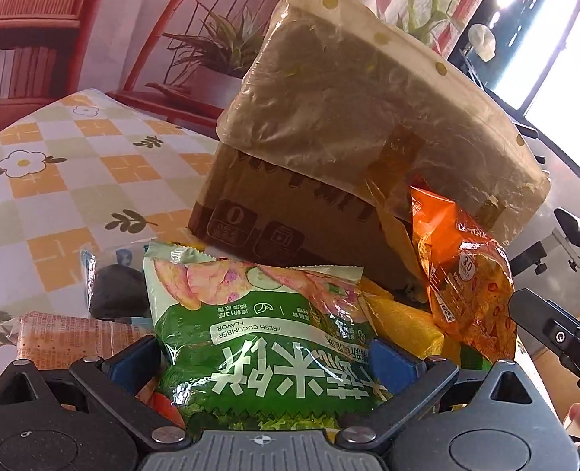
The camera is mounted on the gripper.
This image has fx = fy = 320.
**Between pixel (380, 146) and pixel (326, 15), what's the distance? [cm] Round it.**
10

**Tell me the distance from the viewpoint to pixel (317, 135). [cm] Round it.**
23

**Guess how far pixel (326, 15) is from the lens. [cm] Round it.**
18

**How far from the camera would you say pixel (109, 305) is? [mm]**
173

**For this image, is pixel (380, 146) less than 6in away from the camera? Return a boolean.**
False

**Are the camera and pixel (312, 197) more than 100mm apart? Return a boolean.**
True

